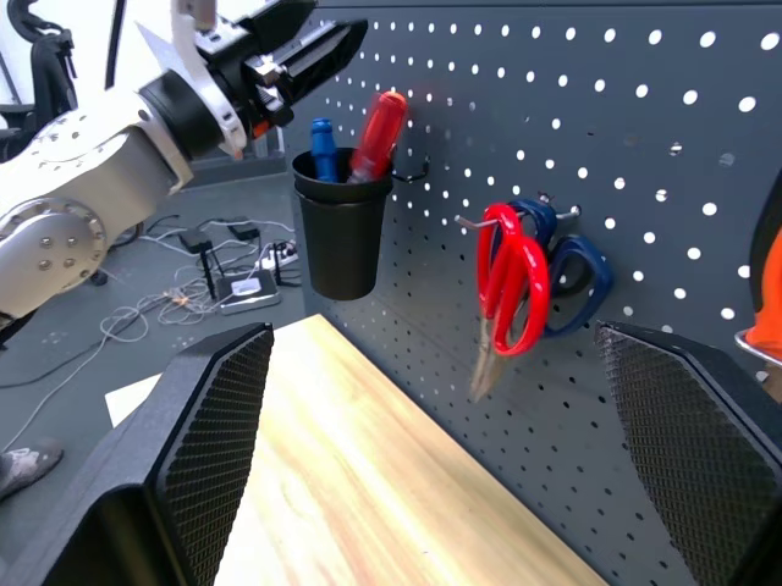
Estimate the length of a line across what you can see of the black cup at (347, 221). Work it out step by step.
True span ≈ 12.4 cm
Opposite edges: (339, 149), (357, 298)
Span in pixels = √((357 - 339)² + (298 - 149)²) = 150 px
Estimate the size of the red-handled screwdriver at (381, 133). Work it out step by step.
True span ≈ 6.8 cm
Opposite edges: (362, 182), (397, 93)
Span in pixels = √((397 - 362)² + (182 - 93)²) = 96 px
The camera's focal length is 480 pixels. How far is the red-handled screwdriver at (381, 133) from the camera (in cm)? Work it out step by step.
Depth = focal length × true span / span in pixels = 480 × 6.8 / 96 = 34.0 cm
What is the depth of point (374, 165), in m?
0.357
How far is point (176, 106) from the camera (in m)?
0.252
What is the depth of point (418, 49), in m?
0.348
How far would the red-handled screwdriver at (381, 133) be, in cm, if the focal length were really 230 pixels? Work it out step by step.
Depth = focal length × true span / span in pixels = 230 × 6.8 / 96 = 16.3 cm
